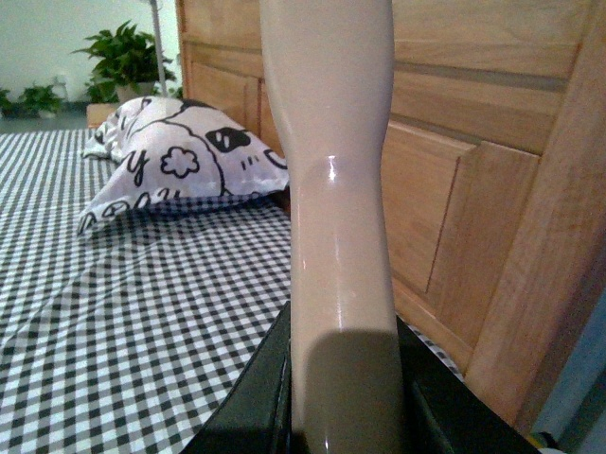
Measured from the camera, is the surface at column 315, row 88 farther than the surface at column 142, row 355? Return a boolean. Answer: False
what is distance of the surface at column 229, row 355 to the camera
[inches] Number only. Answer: 17.4
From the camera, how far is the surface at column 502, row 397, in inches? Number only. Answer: 16.5
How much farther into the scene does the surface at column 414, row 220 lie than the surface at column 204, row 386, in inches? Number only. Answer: 4.3
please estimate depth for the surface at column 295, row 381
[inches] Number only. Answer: 2.9
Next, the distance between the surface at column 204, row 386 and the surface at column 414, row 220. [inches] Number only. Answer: 13.1
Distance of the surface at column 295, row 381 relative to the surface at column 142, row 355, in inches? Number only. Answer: 16.6
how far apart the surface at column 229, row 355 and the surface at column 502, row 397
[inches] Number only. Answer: 12.3
